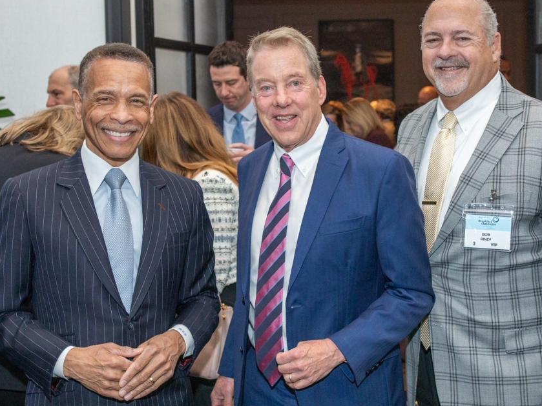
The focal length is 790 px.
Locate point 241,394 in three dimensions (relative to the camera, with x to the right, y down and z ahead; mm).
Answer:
(-75, 493, 2023)

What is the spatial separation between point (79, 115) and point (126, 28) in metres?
2.70

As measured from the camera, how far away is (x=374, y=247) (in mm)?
1872

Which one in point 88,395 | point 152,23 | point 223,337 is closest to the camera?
point 88,395

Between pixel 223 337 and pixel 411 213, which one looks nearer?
pixel 411 213

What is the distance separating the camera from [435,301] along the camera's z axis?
1982mm

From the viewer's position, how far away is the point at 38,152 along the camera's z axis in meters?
2.56

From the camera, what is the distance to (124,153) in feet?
6.21

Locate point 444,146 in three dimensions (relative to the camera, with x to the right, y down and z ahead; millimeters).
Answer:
(481, -156, 2170)

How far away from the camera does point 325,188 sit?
6.16ft

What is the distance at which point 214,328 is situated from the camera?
203 cm

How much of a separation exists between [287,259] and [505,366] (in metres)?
0.63

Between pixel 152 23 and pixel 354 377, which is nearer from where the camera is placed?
pixel 354 377

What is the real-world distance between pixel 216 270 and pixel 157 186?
2.81 ft

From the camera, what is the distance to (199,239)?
2.01 metres

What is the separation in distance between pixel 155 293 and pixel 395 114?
257 inches

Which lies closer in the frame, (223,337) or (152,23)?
(223,337)

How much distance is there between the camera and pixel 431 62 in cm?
217

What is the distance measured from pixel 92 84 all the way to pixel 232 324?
71 cm

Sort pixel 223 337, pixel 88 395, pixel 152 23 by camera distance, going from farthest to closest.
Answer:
pixel 152 23, pixel 223 337, pixel 88 395

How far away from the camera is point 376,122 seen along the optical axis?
5.59m

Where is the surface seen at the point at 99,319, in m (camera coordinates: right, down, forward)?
(-0.39, 0.27, 1.81)

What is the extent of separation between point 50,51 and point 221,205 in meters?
2.41
